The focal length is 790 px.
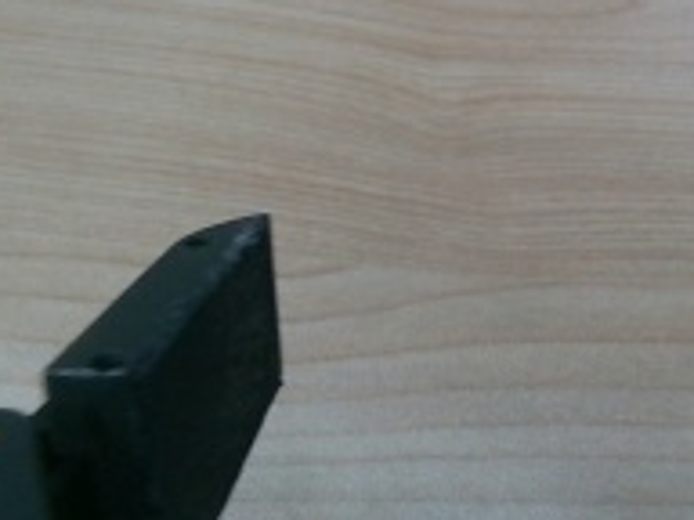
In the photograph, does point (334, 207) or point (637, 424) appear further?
point (334, 207)

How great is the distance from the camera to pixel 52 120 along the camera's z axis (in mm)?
181

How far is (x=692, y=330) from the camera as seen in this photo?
14.1 cm

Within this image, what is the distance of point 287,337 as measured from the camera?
0.480 ft

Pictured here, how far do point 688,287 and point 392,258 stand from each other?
0.06m

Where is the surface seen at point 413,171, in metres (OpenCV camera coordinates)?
(0.015, -0.019, 0.166)

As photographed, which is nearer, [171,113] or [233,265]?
[233,265]

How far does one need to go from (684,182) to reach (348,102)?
0.253 feet

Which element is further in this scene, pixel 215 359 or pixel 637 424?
pixel 637 424

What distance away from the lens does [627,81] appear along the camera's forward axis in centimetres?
17.9

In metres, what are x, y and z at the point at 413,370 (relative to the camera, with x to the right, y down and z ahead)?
(0.012, 0.020, 0.141)

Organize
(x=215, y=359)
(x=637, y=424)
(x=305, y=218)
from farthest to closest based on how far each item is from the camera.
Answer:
(x=305, y=218)
(x=637, y=424)
(x=215, y=359)

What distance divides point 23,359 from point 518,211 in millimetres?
95

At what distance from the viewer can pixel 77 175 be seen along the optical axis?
172mm

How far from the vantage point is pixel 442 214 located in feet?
0.52

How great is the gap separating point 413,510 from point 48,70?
13.1 centimetres

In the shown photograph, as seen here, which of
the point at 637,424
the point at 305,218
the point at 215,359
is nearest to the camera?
the point at 215,359

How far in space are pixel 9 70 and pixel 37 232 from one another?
0.162 feet

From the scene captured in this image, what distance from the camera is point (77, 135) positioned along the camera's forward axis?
17.8 centimetres

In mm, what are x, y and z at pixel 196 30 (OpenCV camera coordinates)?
(-36, -56, 196)

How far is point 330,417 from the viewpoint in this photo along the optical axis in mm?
137

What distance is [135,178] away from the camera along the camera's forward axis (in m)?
0.17

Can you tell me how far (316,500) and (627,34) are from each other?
0.14 m
